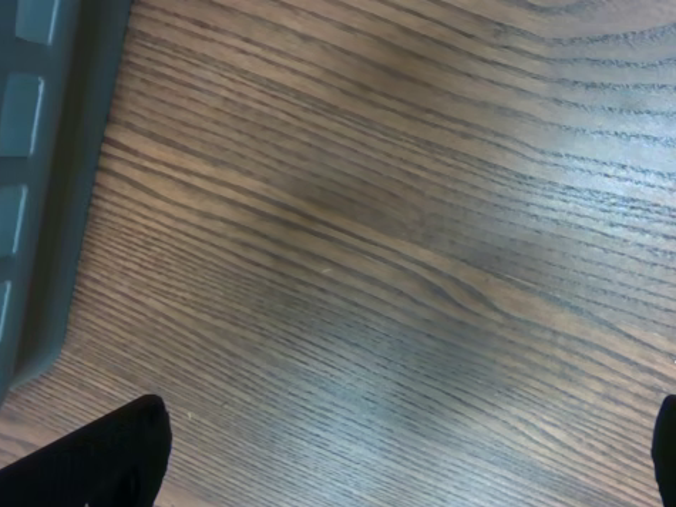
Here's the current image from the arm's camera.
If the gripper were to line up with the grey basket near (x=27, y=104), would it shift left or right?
left

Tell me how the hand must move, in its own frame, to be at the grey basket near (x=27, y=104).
12.1 centimeters left, 5.2 centimeters up and 8.3 centimeters forward

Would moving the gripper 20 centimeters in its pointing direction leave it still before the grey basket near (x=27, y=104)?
nope

